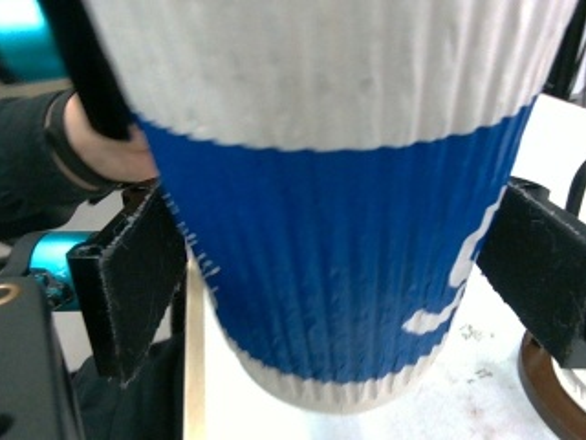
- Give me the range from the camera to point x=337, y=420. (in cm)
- 21.6cm
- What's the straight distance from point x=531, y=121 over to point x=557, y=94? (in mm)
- 931mm
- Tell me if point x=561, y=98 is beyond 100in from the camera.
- no
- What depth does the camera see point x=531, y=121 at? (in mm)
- 533mm
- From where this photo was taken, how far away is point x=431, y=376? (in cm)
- 23.2cm
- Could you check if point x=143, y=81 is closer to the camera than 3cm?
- no
